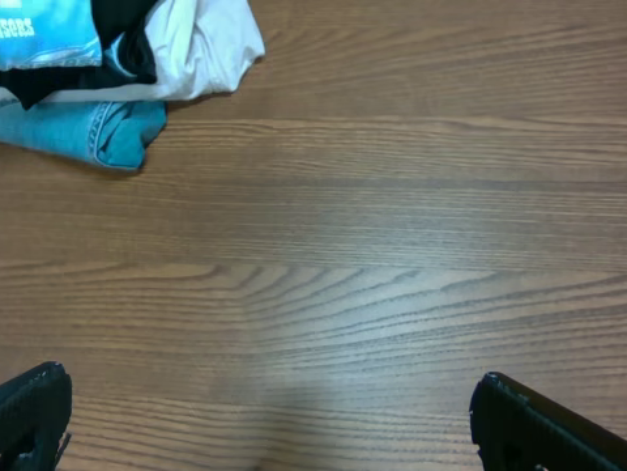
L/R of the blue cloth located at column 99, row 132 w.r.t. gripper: left
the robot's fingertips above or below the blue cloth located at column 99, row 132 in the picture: below
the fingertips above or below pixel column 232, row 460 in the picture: above
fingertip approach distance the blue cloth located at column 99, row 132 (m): 0.341
